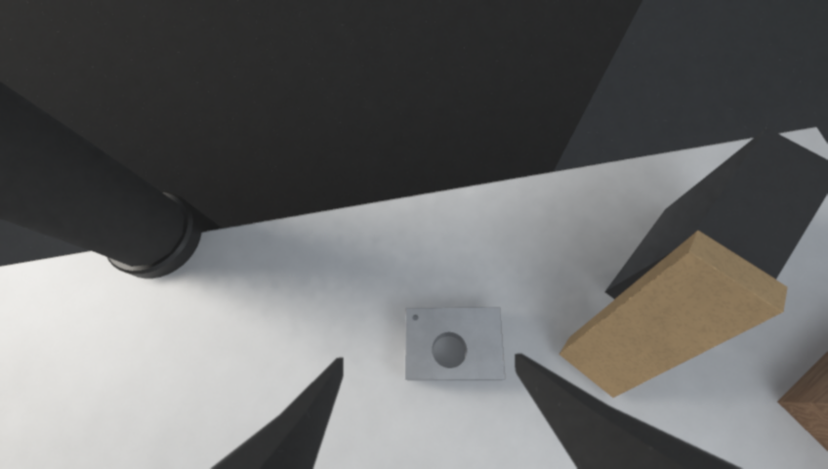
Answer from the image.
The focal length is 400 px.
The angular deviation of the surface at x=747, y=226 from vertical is 90 deg.
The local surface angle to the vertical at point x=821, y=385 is 0 deg.
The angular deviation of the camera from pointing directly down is 22 deg.
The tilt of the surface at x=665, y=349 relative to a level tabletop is 68 deg.
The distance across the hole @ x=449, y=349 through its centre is 29 mm.
